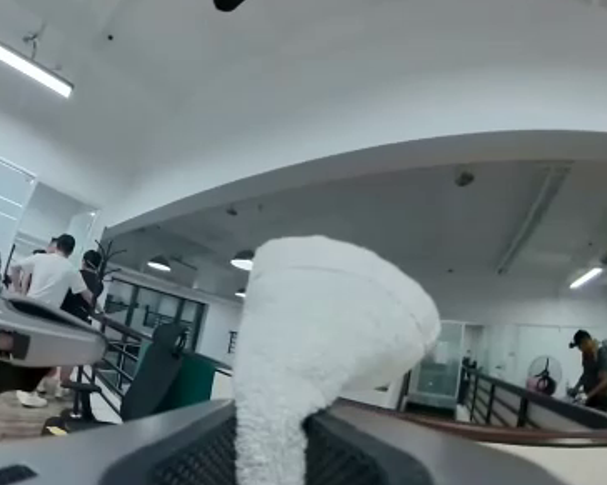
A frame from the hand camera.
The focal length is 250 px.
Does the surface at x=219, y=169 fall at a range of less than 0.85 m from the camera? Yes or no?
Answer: no
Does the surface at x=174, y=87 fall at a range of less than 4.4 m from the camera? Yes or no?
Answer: yes
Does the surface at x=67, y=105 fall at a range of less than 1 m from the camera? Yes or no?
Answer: no
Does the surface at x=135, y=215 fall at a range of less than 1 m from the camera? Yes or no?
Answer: no
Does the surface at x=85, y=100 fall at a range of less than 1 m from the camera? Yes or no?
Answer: no
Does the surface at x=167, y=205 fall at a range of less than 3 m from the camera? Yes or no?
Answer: yes
